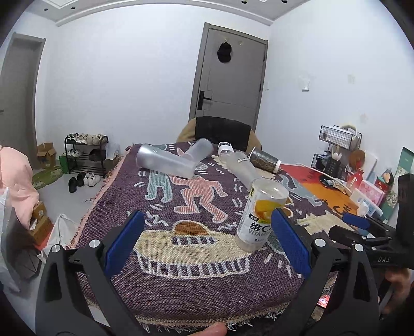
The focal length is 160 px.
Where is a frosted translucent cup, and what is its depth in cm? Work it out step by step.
Location: (165, 161)
Opposite edges: (162, 172), (168, 151)
Span in pixels = √((168 - 162)² + (172 - 151)²) = 22 px
True span ≈ 6.9 cm
Depth = focal length · true span / span in pixels = 160 · 6.9 / 22 = 50.2 cm
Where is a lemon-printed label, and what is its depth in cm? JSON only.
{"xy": [261, 212], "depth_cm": 22.2}
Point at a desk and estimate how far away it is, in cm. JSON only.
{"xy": [181, 289], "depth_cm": 17.5}
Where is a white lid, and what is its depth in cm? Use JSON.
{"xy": [270, 186], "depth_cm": 23.8}
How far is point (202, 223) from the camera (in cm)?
31.8
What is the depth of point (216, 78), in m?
1.718
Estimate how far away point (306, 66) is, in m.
1.023
